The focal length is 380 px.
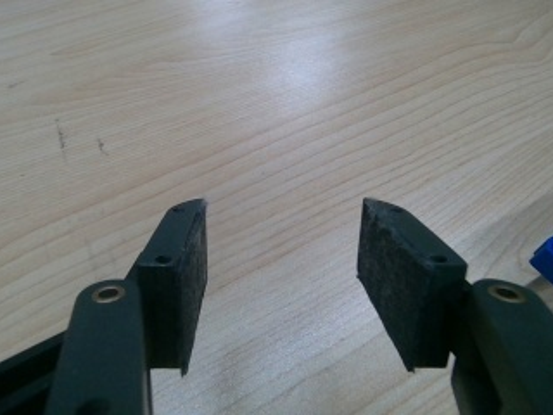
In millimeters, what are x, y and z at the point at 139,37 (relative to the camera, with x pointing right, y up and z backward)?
(-107, 132, -281)

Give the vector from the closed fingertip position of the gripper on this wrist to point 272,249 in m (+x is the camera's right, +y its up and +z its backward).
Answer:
(-0.002, -0.012, -0.059)

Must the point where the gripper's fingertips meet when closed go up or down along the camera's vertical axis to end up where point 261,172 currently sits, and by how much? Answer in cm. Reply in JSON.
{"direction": "up", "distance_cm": 2.6}

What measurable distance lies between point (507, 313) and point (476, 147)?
17.3cm

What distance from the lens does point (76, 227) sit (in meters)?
0.18

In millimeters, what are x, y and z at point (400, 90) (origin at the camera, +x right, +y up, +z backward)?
(77, 74, -244)

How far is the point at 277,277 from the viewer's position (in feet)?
0.54

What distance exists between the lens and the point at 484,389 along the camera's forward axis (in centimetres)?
6.5

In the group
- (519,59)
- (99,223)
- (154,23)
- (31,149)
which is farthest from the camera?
(154,23)

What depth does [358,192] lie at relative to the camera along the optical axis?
194 millimetres

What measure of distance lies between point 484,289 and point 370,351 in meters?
0.09

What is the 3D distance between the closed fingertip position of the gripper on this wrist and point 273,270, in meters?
0.06

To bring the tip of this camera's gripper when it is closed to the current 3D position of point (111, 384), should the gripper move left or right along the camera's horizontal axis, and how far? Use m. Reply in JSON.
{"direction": "left", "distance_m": 0.022}

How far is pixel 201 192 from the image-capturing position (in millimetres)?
191

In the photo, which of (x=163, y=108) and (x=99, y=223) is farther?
(x=163, y=108)

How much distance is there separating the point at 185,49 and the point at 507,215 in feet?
0.75

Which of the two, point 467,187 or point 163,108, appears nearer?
point 467,187

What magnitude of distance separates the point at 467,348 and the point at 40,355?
7.6 centimetres

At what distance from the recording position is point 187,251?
0.08 meters

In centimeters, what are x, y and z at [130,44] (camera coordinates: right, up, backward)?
(-11.1, 12.4, -27.6)

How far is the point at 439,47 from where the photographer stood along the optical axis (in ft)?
0.90

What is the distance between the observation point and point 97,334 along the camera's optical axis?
0.190 ft

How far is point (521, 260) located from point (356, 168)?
84mm

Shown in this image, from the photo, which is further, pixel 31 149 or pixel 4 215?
pixel 31 149

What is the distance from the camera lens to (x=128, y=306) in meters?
0.07

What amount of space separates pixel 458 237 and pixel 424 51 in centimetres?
15.5

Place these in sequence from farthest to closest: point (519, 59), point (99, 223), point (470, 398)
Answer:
point (519, 59) → point (99, 223) → point (470, 398)
